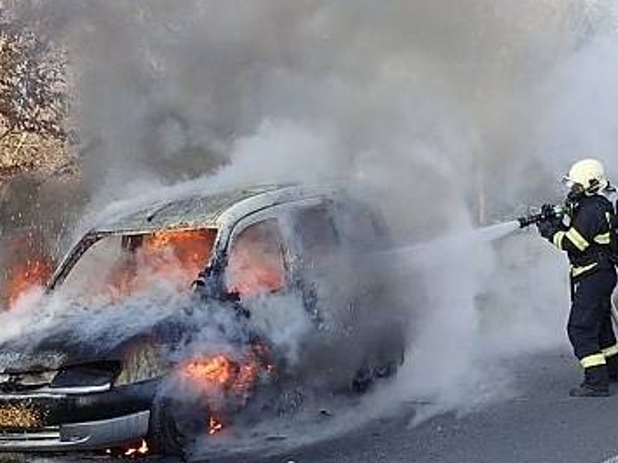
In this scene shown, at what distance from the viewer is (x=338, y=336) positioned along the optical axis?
25.7 feet

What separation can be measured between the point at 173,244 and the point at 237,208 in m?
0.53

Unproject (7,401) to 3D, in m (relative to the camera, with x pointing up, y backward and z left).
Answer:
(-1.00, -6.21, 1.77)

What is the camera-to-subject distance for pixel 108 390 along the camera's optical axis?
6.16 m

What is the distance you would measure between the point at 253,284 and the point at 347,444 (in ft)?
4.30

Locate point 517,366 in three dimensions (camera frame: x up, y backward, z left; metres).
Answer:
(-1.26, -9.72, -1.94)

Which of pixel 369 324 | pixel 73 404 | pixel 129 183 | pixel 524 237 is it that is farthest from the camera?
pixel 524 237

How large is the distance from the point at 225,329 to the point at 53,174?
6.33 metres

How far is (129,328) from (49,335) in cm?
49

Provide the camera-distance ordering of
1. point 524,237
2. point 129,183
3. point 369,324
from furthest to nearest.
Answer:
point 524,237
point 129,183
point 369,324

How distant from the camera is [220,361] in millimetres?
6796

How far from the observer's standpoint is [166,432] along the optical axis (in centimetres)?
643

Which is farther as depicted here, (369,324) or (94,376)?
(369,324)

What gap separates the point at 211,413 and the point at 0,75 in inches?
296

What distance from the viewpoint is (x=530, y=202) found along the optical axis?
515 inches

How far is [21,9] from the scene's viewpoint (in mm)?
12993

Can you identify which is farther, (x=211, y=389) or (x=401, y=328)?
(x=401, y=328)

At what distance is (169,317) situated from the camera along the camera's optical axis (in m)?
6.66

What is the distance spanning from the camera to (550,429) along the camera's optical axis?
6.93 meters

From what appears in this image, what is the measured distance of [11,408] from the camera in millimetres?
6195

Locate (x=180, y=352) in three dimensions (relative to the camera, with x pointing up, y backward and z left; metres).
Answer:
(-0.76, -6.58, 0.80)

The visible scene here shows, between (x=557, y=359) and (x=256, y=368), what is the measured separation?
4079 mm

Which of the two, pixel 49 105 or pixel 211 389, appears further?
pixel 49 105
